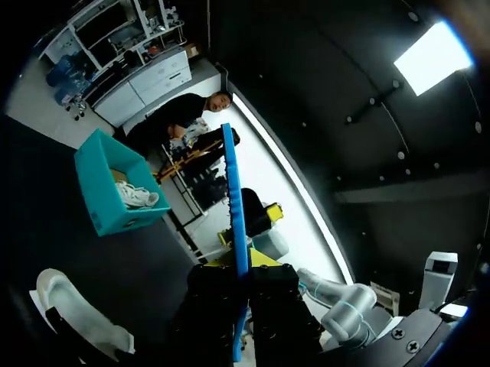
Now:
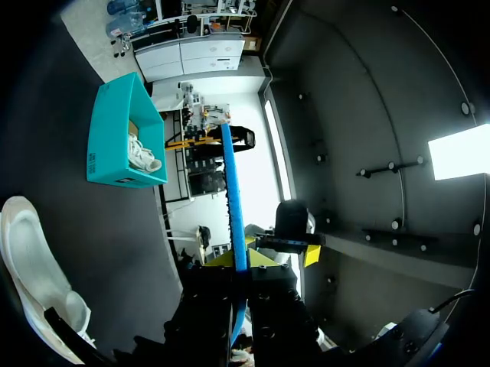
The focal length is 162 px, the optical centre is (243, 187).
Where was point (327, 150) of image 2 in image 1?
[309, 113]
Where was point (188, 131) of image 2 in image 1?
[174, 154]
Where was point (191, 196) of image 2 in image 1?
[203, 211]
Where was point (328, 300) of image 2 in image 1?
[370, 252]
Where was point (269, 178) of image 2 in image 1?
[268, 163]
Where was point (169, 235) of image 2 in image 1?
[199, 254]
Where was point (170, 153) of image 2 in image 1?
[167, 180]
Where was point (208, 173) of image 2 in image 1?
[209, 183]
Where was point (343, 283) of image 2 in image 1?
[377, 230]
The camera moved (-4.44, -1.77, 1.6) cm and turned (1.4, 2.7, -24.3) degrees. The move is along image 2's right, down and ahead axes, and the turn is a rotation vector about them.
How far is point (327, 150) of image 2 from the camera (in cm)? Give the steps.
Same point in image 1: (309, 113)
Lens distortion: too large to triangulate
Estimated depth ≈ 278.5 cm
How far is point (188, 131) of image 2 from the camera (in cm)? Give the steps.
Same point in image 1: (174, 154)
Lens distortion: too large to triangulate
Estimated depth ≈ 271.0 cm
